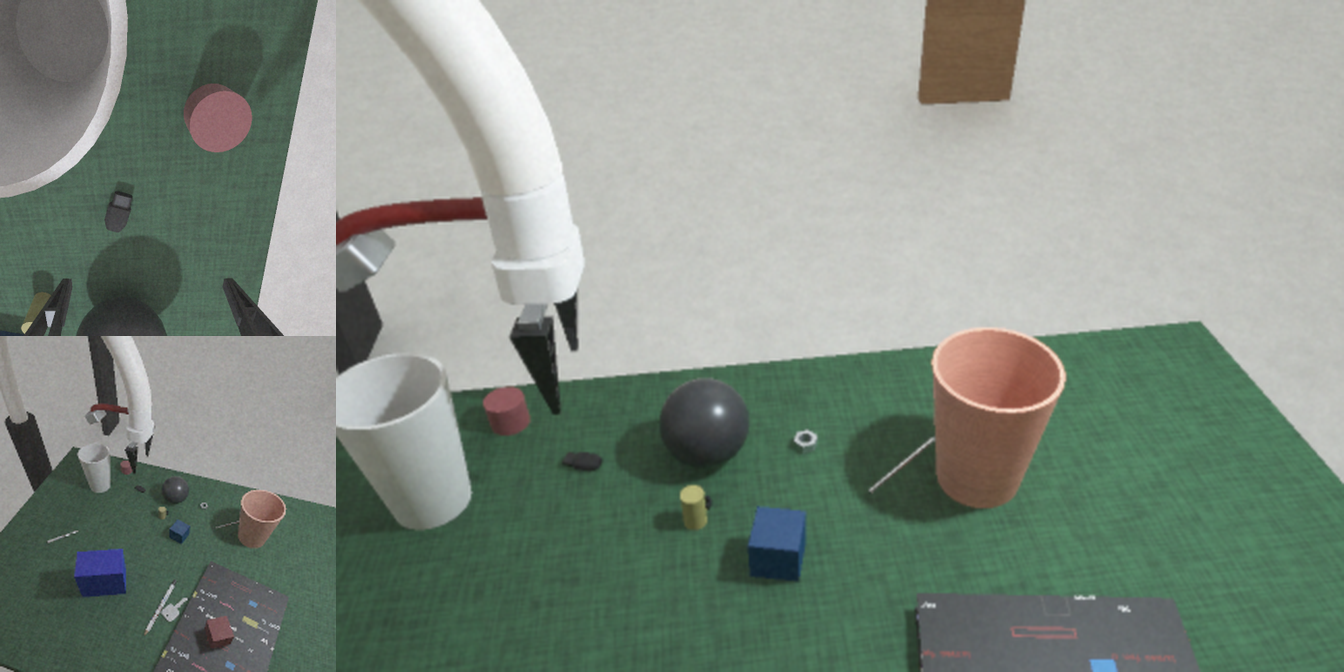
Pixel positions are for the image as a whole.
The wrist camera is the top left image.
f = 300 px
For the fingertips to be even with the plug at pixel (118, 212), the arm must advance 62 mm.
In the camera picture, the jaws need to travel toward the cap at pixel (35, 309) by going down.
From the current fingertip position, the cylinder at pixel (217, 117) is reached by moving 34 mm to the right, 63 mm up and 44 mm forward.
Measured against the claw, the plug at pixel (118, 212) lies left.
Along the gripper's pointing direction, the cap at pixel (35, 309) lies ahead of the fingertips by 56 mm.
